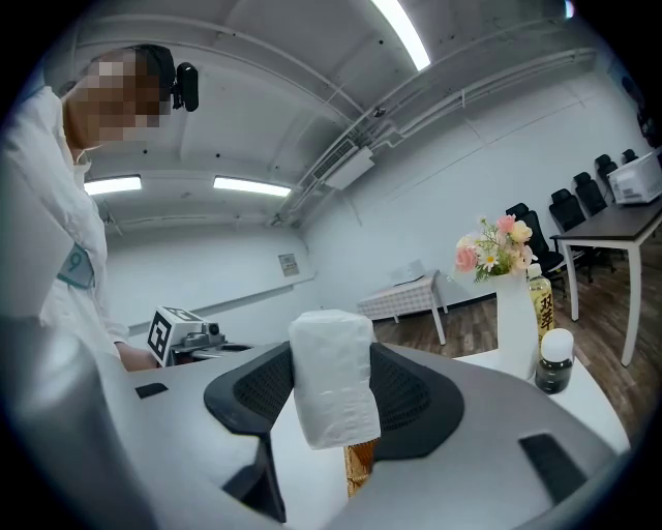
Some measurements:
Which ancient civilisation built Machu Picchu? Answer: Machu Picchu was built by the Inca.
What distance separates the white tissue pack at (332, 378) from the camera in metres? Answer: 0.08 metres.
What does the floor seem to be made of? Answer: It seems to be made of wood or wood-look planks.
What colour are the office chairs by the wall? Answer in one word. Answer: Black
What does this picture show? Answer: A gripper holds a white packet in a room with tables, office chairs and a vase of flowers, while a person in white stands on the left.
